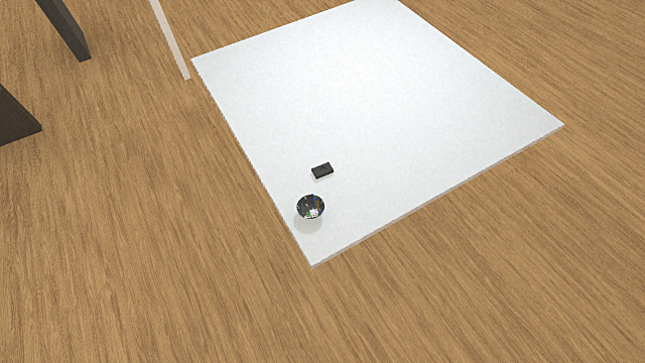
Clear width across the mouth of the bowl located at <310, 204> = 9 centimeters
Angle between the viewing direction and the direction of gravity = 34°
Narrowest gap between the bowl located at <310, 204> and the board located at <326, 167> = 8 centimeters
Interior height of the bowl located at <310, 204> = 2 centimeters
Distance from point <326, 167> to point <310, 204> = 16 centimeters
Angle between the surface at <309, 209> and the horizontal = 1°
